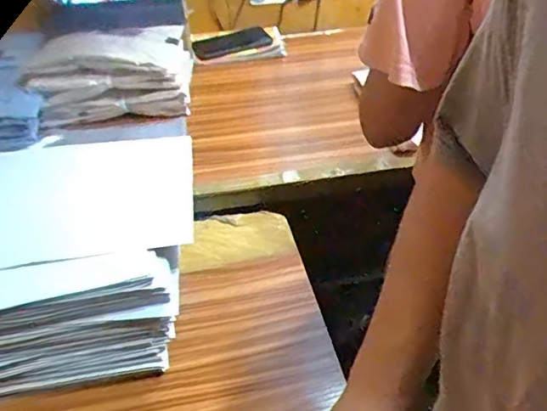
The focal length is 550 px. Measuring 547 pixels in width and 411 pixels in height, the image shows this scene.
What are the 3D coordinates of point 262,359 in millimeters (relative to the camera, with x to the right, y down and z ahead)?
(-11, 153, 547)

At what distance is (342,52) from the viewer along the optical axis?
120.9cm

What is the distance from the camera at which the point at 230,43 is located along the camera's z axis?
46.59 inches

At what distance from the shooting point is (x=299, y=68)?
1143mm

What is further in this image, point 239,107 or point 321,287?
point 239,107

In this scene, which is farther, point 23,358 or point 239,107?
point 239,107

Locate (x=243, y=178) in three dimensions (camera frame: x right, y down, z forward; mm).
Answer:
(-44, -39, 802)

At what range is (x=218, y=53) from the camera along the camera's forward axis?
1.14 m

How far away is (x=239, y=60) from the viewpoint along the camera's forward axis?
3.709 feet

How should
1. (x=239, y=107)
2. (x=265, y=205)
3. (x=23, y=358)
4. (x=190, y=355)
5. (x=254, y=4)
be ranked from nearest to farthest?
(x=23, y=358) → (x=190, y=355) → (x=265, y=205) → (x=239, y=107) → (x=254, y=4)

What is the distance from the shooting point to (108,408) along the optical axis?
50.4 cm

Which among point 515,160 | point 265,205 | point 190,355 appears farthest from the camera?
point 265,205

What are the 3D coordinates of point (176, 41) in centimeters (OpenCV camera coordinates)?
(-18.1, -30.6, 102.1)

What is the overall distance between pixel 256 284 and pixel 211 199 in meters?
0.19

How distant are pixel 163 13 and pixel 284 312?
74.4 centimetres

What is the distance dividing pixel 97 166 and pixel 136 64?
0.976ft

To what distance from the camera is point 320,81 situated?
1066 mm

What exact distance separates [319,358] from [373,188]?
33.1cm

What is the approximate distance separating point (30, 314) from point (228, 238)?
27.6 cm

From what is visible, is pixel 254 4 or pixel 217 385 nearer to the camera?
pixel 217 385

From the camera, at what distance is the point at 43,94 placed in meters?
0.89

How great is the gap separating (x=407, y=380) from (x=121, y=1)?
922mm

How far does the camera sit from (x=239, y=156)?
0.86 metres
